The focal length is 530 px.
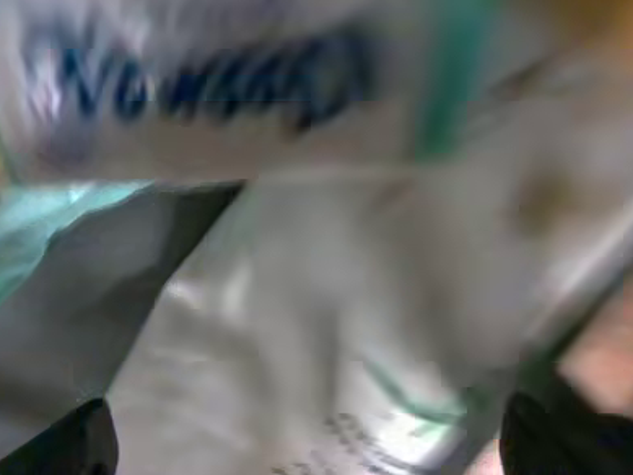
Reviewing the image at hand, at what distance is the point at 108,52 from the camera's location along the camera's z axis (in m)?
0.099

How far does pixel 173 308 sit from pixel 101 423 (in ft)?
0.140

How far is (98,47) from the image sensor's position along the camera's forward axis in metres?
0.099

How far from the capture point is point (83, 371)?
0.129 meters

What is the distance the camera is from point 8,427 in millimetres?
131

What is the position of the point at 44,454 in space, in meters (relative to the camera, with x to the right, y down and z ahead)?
(-0.038, 0.030, 0.072)

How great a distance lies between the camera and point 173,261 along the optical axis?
0.125 meters

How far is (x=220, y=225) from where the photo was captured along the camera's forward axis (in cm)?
12.5

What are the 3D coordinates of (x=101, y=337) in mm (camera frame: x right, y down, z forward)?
(-52, 24, 127)

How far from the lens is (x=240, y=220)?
0.126 m

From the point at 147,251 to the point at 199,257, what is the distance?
12mm

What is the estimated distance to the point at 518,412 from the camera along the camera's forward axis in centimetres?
9.0

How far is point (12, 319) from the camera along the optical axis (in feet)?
0.388

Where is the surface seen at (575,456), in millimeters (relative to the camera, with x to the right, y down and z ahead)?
(36, 31, 74)

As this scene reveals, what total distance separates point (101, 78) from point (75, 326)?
2.29 inches
